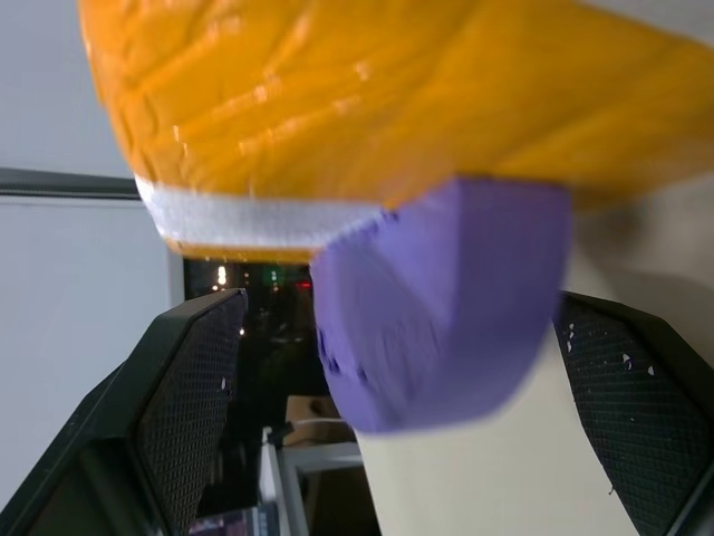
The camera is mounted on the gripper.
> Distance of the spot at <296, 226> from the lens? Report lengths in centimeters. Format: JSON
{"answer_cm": 9.4}
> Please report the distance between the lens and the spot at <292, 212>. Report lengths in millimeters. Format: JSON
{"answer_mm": 86}
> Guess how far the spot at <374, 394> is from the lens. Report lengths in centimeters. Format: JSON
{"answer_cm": 9.1}
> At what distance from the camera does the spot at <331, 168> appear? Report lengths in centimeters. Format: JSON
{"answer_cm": 7.0}
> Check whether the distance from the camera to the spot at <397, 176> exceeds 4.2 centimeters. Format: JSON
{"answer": true}
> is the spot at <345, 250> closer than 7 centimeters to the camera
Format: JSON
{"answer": false}
